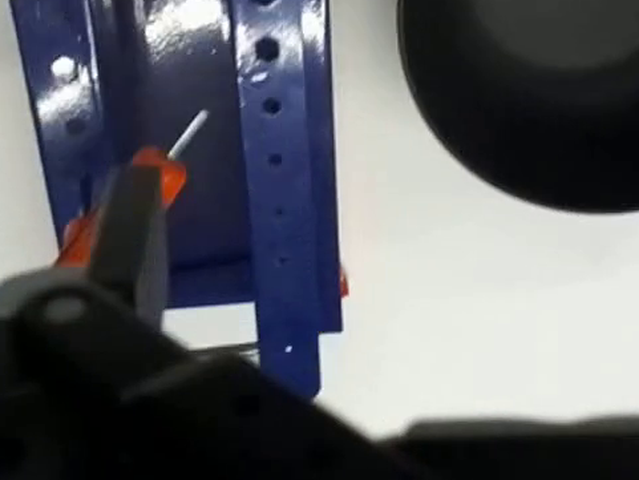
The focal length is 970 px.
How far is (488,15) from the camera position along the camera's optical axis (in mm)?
386

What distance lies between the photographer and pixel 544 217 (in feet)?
1.45

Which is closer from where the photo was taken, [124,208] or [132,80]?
[124,208]

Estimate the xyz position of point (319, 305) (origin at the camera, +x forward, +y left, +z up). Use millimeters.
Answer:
(375, 0, -25)

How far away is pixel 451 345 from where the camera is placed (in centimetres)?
46.8

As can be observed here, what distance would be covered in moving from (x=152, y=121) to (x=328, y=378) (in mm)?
167

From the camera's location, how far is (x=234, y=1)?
323 millimetres

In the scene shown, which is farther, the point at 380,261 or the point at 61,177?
the point at 380,261

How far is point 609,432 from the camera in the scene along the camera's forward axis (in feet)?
0.31

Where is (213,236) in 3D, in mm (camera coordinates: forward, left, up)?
(388, 43, 2)

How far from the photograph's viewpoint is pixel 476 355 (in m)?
0.47

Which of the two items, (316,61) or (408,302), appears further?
(408,302)

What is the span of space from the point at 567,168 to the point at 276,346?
0.14 metres

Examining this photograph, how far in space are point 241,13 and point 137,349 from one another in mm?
239

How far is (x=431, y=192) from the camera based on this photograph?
1.407 feet

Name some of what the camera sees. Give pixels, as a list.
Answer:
- wrench (169, 173)

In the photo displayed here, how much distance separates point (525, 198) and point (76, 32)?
0.582 ft

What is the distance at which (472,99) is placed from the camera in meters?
0.38
